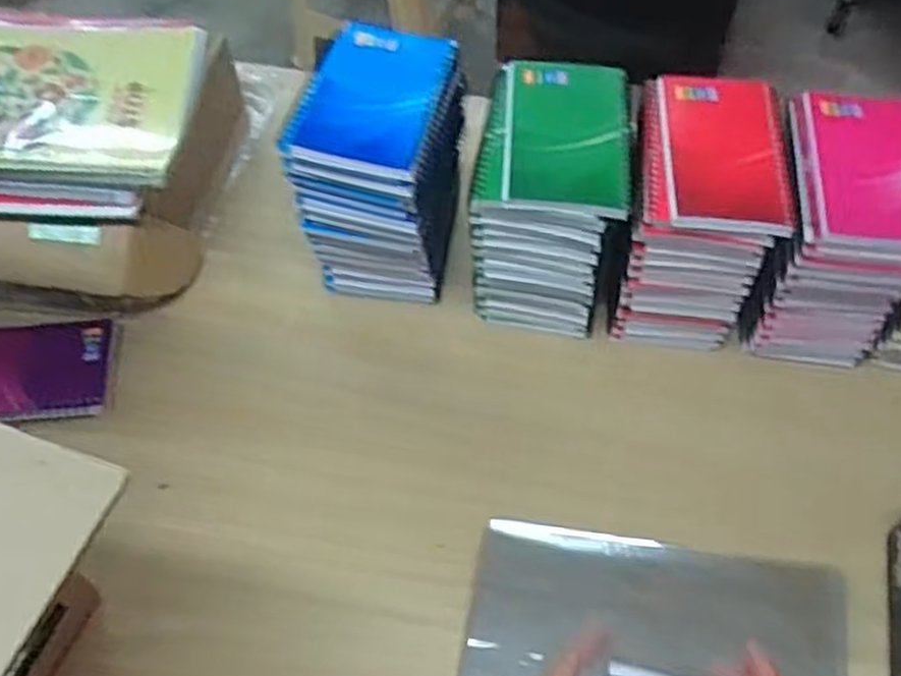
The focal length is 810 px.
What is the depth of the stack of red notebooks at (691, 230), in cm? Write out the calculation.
Edge pixels: (730, 78), (692, 349)
Physical span ~ 20.7 cm
Apparent span = sqrt((730 - 692)**2 + (349 - 78)**2) = 274 px
Depth = focal length * physical span / apparent span = 810 * 20.7 / 274 = 61.2 cm
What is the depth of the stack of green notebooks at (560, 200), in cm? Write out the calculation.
Edge pixels: (574, 64), (527, 328)
Physical span ~ 20.1 cm
Apparent span = sqrt((574 - 527)**2 + (328 - 64)**2) = 268 px
Depth = focal length * physical span / apparent span = 810 * 20.1 / 268 = 60.8 cm
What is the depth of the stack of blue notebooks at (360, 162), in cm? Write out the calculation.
Edge pixels: (371, 25), (371, 297)
Physical span ~ 20.5 cm
Apparent span = 297 - 25 = 272 px
Depth = focal length * physical span / apparent span = 810 * 20.5 / 272 = 61.0 cm
